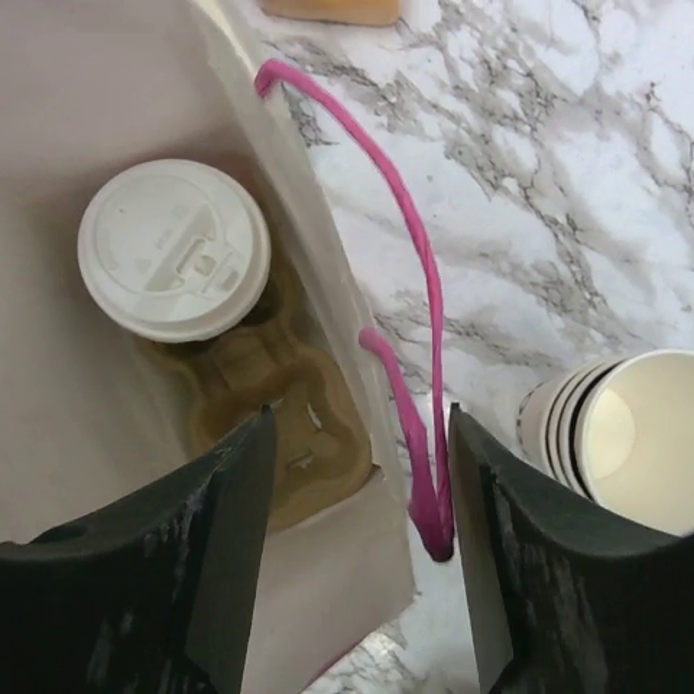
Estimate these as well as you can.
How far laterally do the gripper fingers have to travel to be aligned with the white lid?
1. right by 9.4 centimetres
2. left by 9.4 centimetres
2. left by 9.4 centimetres
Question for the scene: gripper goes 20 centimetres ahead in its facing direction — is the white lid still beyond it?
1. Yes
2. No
2. No
